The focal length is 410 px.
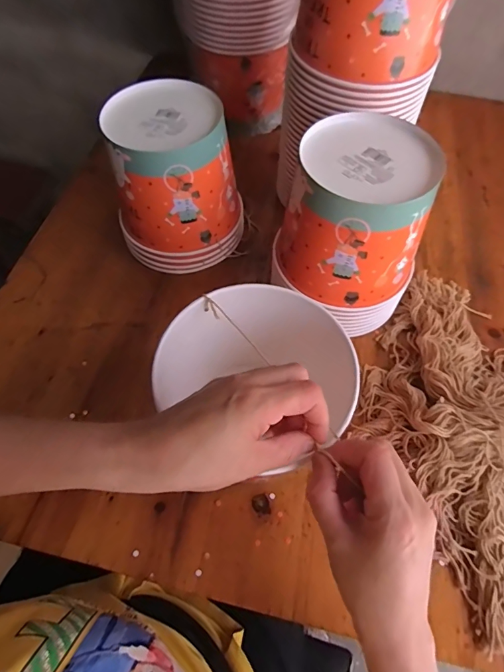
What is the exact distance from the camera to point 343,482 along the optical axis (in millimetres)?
286

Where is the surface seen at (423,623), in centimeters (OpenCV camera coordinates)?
(10.9, 18.3, 26.1)

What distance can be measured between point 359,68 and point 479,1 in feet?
1.496

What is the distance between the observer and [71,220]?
0.568 meters

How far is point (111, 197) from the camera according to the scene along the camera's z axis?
22.03 inches

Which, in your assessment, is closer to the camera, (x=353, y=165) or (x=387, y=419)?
(x=353, y=165)

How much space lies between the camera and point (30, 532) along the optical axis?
15.41 inches

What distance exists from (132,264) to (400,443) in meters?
0.387

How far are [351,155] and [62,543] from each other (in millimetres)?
458

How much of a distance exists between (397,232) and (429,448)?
20.7 centimetres

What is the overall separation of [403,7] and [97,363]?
1.535 ft

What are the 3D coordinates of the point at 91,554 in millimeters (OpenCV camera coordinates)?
(-150, 205, 385)

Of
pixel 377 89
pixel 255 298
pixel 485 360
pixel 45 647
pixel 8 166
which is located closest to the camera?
pixel 45 647

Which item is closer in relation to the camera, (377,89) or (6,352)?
(377,89)

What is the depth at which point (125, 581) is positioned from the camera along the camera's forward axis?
1.556ft

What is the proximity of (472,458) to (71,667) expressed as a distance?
13.95 inches

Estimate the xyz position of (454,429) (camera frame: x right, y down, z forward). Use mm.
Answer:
(193, 89, 393)

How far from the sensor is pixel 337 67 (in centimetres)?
41.5

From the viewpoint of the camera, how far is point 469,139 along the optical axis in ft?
2.278

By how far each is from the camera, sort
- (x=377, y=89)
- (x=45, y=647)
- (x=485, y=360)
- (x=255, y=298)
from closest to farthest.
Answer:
1. (x=45, y=647)
2. (x=255, y=298)
3. (x=377, y=89)
4. (x=485, y=360)

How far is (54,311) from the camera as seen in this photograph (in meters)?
0.517

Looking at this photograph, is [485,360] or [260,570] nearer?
[260,570]

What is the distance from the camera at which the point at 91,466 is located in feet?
0.816
